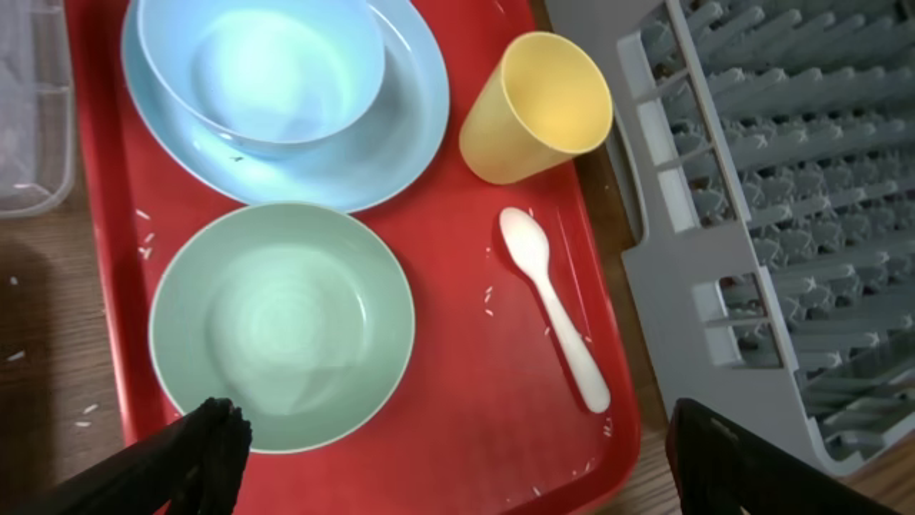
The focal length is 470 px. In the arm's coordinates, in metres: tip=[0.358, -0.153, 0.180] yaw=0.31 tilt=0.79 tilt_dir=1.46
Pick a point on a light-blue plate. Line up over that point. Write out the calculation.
Light-blue plate: at (358, 169)
Going straight down, the gripper lands at: (332, 393)
Error right in the image ≈ 0.007 m
Error up in the image ≈ 0.136 m
Image right, in the arm's axes = (cos(yaw), sin(yaw)) = (cos(0.31), sin(0.31)) = (0.952, 0.305)
Image up, in the arm's axes = (-sin(yaw), cos(yaw)) = (-0.305, 0.952)
Move = error right × image right + error up × image up = 0.007 × (0.952, 0.305) + 0.136 × (-0.305, 0.952) = (-0.035, 0.132) m
Target = tip + move = (0.358, -0.153) + (-0.035, 0.132) = (0.323, -0.021) m
Distance to move = √((-0.035)² + 0.132²) = 0.137 m
Lined up before the move (within 0.02 m)? 0.137 ≥ 0.02, so no
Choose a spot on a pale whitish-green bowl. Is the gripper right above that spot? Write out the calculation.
Pale whitish-green bowl: at (283, 324)
Going straight down, the gripper lands at: (332, 393)
Error right in the image ≈ -0.028 m
Error up in the image ≈ 0.037 m
Image right, in the arm's axes = (cos(yaw), sin(yaw)) = (cos(0.31), sin(0.31)) = (0.952, 0.305)
Image up, in the arm's axes = (-sin(yaw), cos(yaw)) = (-0.305, 0.952)
Move = error right × image right + error up × image up = -0.028 × (0.952, 0.305) + 0.037 × (-0.305, 0.952) = (-0.038, 0.027) m
Target = tip + move = (0.358, -0.153) + (-0.038, 0.027) = (0.320, -0.126) m
Distance to move = √((-0.038)² + 0.027²) = 0.047 m
Lined up (within 0.02 m)? 0.047 ≥ 0.02, so no
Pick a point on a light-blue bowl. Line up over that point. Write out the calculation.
Light-blue bowl: at (268, 65)
Going straight down, the gripper lands at: (332, 393)
Error right in the image ≈ -0.053 m
Error up in the image ≈ 0.195 m
Image right, in the arm's axes = (cos(yaw), sin(yaw)) = (cos(0.31), sin(0.31)) = (0.952, 0.305)
Image up, in the arm's axes = (-sin(yaw), cos(yaw)) = (-0.305, 0.952)
Move = error right × image right + error up × image up = -0.053 × (0.952, 0.305) + 0.195 × (-0.305, 0.952) = (-0.110, 0.169) m
Target = tip + move = (0.358, -0.153) + (-0.110, 0.169) = (0.248, 0.016) m
Distance to move = √((-0.110)² + 0.169²) = 0.202 m
Lined up before the move (within 0.02 m)? 0.202 ≥ 0.02, so no
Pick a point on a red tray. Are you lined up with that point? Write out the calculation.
Red tray: at (483, 442)
Going straight down, the gripper lands at: (332, 393)
Error right in the image ≈ 0.098 m
Error up in the image ≈ -0.030 m
Image right, in the arm's axes = (cos(yaw), sin(yaw)) = (cos(0.31), sin(0.31)) = (0.952, 0.305)
Image up, in the arm's axes = (-sin(yaw), cos(yaw)) = (-0.305, 0.952)
Move = error right × image right + error up × image up = 0.098 × (0.952, 0.305) + (-0.030) × (-0.305, 0.952) = (0.102, 0.001) m
Target = tip + move = (0.358, -0.153) + (0.102, 0.001) = (0.460, -0.152) m
Distance to move = √(0.102² + 0.001²) = 0.102 m
Lined up (within 0.02 m)? 0.102 ≥ 0.02, so no
